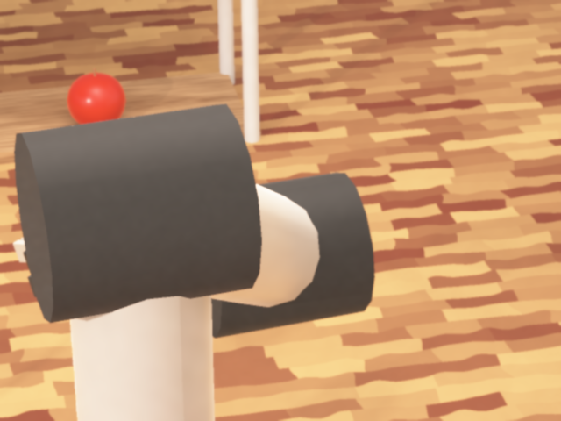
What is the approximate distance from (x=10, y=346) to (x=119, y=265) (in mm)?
919

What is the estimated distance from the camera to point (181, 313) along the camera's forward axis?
0.833 metres

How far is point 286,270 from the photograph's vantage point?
3.296ft

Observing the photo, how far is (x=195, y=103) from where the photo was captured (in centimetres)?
213.0

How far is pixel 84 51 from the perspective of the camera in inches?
90.95

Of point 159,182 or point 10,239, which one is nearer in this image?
point 159,182

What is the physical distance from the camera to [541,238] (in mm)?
1861

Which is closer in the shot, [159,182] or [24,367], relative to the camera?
[159,182]

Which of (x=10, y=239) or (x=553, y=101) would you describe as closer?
(x=10, y=239)

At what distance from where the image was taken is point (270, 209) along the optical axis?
965 mm

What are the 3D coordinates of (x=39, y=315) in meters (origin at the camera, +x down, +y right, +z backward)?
(0.104, -0.238, -1.736)

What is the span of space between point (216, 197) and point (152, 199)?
3.0 centimetres

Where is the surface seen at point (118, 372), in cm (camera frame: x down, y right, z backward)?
(7.8, -7.8, -84.2)

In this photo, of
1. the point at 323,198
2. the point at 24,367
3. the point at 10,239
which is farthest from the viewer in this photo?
the point at 10,239

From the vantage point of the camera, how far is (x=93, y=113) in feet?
6.675

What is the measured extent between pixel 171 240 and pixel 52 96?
1.379 metres

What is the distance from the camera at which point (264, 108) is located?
7.056 ft

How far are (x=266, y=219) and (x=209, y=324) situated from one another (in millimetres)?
102

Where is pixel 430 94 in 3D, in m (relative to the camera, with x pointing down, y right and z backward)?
(-0.144, 0.187, -2.181)

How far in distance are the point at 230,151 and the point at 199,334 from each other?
9.8 cm

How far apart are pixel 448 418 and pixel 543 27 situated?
0.923 metres

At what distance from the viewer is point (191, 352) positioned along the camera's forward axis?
85.0 cm

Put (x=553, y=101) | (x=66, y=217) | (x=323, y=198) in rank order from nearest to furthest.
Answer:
(x=66, y=217)
(x=323, y=198)
(x=553, y=101)
